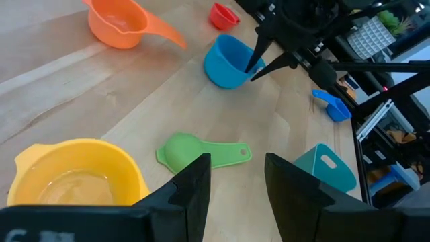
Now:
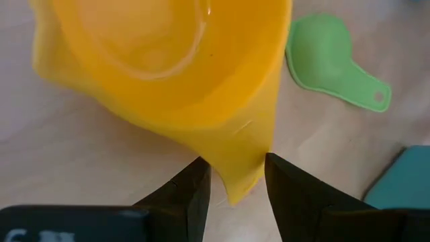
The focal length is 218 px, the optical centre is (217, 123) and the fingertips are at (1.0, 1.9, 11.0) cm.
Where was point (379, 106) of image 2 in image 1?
[247, 156]
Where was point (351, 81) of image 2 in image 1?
[219, 153]
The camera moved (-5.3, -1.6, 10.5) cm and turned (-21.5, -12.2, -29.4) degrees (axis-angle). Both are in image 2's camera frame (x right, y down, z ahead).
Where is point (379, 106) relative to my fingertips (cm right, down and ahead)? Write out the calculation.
In image 1: (247, 156)
Lens distortion: small
Without the rotation = (247, 156) rotated by (21.5, 12.2, 29.4) degrees = (295, 100)
Shift in x = 295 − 379 = -84 px
Pixels from centre = 295 − 217 = 78 px
Depth = (focal length × move right − pixels from centre × move ahead) / shift = (218 × (-5.3) − 78 × 10.5) / (-84) = (-1155.4 − 819) / (-84) = -1974.4 / (-84) = 23.5 cm
Right of the camera ≈ 17.8 cm
Down from the camera ≈ -1.8 cm
From the fingertips = (right, down, depth) − fingertips = (17.8, -1.8, 23.5) − (1.0, 1.9, 11.0) = (16.8, -3.7, 12.5) cm
Between the fingers? no
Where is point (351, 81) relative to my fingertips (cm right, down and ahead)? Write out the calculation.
In image 1: (219, 153)
Lens distortion: small
Without the rotation = (219, 153) rotated by (21.5, 12.2, 29.4) degrees = (271, 82)
Shift in x = 271 − 351 = -80 px
Pixels from centre = 271 − 217 = 54 px
Depth = (focal length × move right − pixels from centre × move ahead) / shift = (218 × (-5.3) − 54 × 10.5) / (-80) = (-1155.4 − 567) / (-80) = -1722.4 / (-80) = 21.5 cm
Right of the camera ≈ 13.4 cm
Down from the camera ≈ -4.2 cm
From the fingertips = (right, down, depth) − fingertips = (13.4, -4.2, 21.5) − (1.0, 1.9, 11.0) = (12.4, -6.1, 10.5) cm
Between the fingers? no
